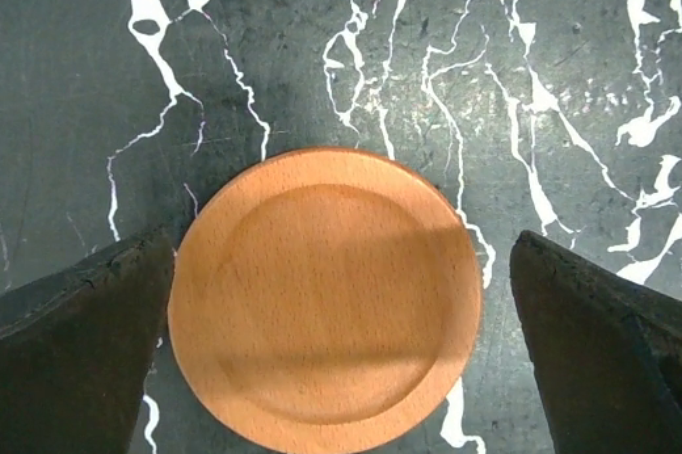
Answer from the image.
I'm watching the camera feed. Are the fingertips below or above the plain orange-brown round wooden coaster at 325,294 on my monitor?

above

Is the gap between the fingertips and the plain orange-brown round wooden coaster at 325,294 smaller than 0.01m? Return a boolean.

false

